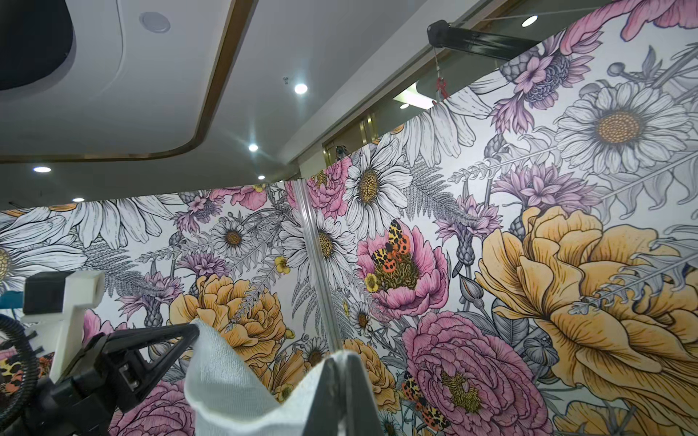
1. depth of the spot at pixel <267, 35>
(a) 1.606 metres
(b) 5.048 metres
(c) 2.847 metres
(a)
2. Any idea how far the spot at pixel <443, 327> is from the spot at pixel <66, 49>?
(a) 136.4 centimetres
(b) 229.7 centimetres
(b)
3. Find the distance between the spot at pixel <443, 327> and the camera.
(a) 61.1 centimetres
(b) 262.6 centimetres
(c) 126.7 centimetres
(a)
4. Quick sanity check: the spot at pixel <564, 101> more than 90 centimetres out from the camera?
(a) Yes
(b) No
(b)
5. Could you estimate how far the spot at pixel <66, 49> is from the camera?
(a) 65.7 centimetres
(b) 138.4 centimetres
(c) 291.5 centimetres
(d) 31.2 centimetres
(b)
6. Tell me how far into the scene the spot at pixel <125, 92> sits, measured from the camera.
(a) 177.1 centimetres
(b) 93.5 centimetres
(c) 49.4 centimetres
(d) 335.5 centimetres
(a)
